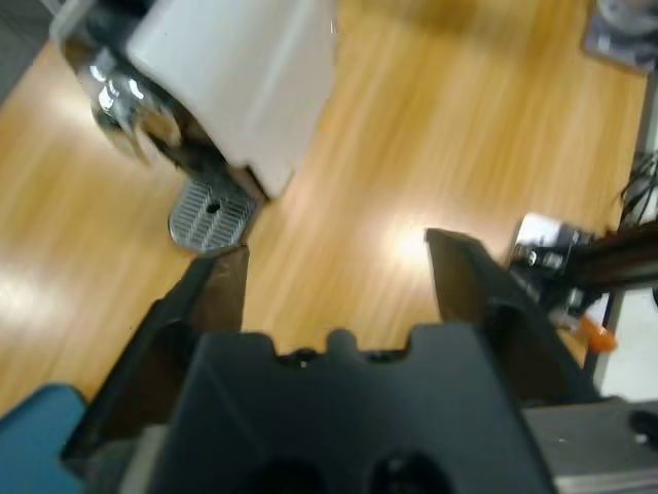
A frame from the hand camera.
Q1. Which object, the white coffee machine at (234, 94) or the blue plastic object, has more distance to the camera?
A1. blue plastic object

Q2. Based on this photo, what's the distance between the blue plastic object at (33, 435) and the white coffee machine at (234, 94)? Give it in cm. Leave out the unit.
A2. 41.7

